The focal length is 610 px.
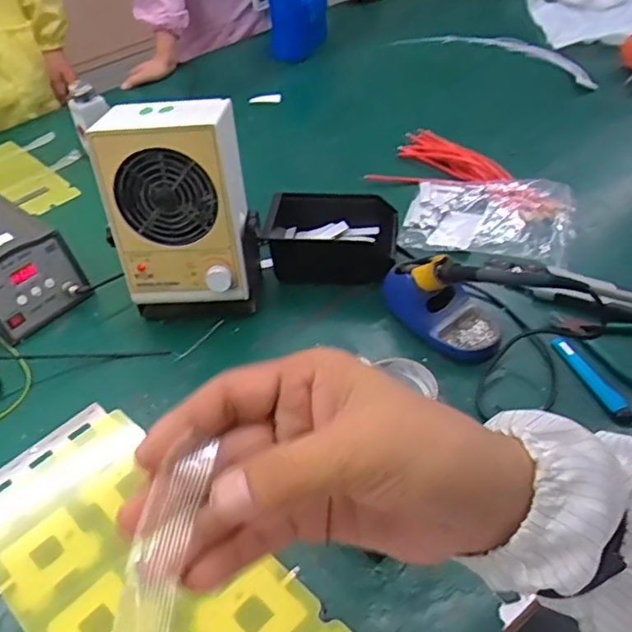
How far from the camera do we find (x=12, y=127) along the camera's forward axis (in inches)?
45.53

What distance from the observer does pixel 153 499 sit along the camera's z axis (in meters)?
0.222

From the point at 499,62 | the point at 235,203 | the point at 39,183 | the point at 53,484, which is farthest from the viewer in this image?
the point at 499,62

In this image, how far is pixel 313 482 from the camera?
8.46 inches

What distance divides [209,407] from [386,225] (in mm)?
603

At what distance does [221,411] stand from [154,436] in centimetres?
2.7

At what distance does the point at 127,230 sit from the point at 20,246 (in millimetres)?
169

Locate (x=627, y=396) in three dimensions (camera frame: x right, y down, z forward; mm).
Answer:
(325, 84, 636)

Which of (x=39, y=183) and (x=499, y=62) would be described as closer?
(x=39, y=183)

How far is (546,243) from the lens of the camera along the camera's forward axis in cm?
77.6

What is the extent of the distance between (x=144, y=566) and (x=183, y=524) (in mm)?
19

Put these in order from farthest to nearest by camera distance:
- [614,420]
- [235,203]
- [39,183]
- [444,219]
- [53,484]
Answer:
[39,183] → [444,219] → [235,203] → [614,420] → [53,484]

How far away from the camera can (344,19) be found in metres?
1.350

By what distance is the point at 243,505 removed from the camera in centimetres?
21.9

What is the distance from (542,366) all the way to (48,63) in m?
1.103

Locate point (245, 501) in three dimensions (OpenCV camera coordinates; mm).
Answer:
(-25, 66, 218)

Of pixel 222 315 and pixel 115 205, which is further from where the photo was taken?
pixel 222 315

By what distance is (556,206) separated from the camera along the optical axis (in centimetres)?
83.1

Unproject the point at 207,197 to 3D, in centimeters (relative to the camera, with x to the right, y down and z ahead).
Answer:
(-11.7, -12.7, 65.7)

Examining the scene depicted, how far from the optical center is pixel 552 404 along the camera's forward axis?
65.5 centimetres

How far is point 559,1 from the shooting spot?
1256mm

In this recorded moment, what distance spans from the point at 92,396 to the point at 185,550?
0.515 m

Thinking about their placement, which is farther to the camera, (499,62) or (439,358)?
(499,62)
